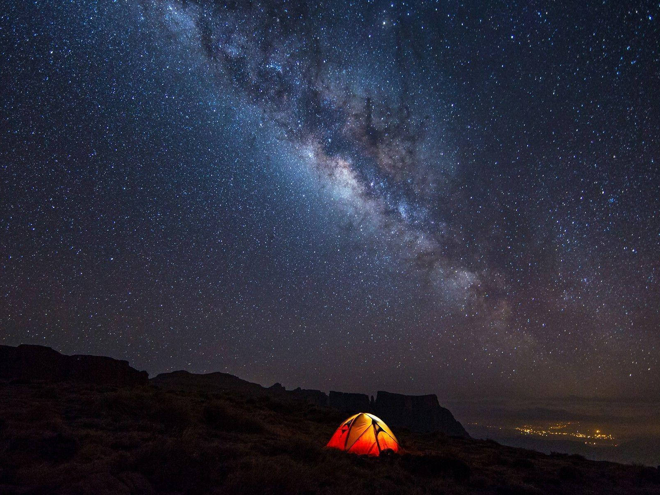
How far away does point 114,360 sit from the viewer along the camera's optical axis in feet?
126

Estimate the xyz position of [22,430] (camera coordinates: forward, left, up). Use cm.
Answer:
(940, 772, -460)

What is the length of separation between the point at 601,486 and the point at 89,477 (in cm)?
1533

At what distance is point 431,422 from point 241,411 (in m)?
69.5

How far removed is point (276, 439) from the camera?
46.7 ft

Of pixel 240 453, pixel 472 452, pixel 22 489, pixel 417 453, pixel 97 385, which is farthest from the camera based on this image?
pixel 97 385

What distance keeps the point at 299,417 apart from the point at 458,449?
9972mm

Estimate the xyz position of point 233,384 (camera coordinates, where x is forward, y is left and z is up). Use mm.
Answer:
(73727, 18703, -26361)

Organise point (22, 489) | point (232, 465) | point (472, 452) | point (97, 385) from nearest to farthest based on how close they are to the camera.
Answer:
point (22, 489)
point (232, 465)
point (472, 452)
point (97, 385)

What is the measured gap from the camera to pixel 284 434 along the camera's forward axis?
16378 mm

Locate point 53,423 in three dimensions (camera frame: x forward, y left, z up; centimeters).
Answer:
(1058, 777, -494)

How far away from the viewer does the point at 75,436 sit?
30.6ft

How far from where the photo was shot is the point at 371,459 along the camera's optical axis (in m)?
13.4

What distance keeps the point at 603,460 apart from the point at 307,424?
1552 cm

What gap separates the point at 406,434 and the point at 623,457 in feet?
60.8

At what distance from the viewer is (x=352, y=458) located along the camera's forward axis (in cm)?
1292

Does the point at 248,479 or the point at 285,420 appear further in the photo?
the point at 285,420

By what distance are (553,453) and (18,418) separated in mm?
26762

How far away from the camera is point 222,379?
254 ft

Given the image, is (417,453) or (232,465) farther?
(417,453)

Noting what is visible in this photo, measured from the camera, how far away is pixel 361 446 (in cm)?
1512

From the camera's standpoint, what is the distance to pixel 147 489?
6774mm
